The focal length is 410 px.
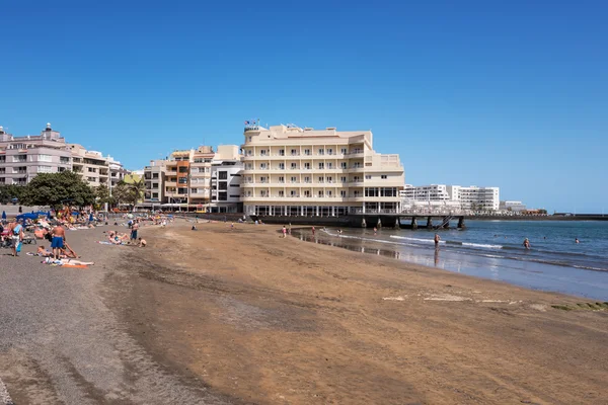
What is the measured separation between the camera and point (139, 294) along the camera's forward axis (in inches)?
494

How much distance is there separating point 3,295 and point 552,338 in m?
14.6

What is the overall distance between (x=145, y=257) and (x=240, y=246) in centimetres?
1173

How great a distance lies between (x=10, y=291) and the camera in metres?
11.6

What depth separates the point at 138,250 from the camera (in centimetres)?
2600

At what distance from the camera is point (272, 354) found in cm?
805

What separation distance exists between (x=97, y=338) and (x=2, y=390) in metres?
2.43

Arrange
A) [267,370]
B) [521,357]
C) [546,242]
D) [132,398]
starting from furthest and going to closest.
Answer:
[546,242], [521,357], [267,370], [132,398]

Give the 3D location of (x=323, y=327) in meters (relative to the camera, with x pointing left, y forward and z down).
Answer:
(-0.50, 10.39, 3.15)

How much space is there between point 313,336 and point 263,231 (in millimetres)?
49136

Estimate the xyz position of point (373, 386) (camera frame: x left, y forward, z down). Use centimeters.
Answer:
(-117, 694, 309)

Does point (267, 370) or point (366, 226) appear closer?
point (267, 370)

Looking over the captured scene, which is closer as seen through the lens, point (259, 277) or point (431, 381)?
point (431, 381)

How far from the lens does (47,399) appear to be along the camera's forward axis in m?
5.54

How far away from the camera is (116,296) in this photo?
12.0m

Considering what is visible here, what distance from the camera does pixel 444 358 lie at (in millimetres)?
8602

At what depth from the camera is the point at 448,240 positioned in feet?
184

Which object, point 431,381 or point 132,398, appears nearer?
point 132,398

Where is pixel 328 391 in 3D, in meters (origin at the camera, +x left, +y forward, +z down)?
(-0.39, 6.56, 3.01)

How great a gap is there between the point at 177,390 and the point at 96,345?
2.50 metres

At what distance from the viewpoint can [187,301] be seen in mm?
12133

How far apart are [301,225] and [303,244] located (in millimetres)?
39566

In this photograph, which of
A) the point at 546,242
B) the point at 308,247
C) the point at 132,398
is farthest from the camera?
the point at 546,242
